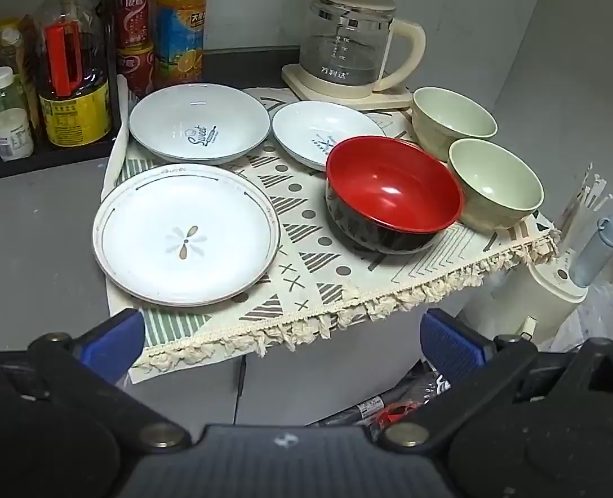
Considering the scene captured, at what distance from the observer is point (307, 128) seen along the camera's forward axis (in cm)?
65.1

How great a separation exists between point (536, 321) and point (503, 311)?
0.103 meters

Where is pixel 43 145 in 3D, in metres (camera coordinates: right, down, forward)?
(-0.385, -0.145, 0.515)

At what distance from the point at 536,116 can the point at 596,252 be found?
515 mm

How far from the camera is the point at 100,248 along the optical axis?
40.3 cm

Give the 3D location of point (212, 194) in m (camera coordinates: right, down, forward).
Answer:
(-0.116, -0.067, 0.505)

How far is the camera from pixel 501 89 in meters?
1.224

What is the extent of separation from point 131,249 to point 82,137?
0.663 ft

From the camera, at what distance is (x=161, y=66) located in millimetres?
620

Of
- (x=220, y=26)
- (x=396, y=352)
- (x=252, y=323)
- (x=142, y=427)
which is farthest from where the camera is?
(x=396, y=352)

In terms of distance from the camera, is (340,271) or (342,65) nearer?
(340,271)

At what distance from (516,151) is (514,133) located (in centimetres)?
6.1

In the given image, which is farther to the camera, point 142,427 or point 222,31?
point 222,31

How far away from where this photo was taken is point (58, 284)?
0.401m

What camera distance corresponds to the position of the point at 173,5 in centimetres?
54.0

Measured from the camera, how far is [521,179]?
586 millimetres

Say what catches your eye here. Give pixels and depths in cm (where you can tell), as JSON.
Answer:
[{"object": "glass kettle", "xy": [354, 39]}, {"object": "red-and-black bowl", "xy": [393, 191], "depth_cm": 55.4}, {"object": "patterned cloth", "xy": [345, 287], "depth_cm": 47.1}, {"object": "large flat white plate", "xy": [187, 236], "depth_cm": 46.7}, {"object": "grey counter", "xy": [18, 242], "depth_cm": 42.2}]

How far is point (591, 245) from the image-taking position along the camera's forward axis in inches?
34.29
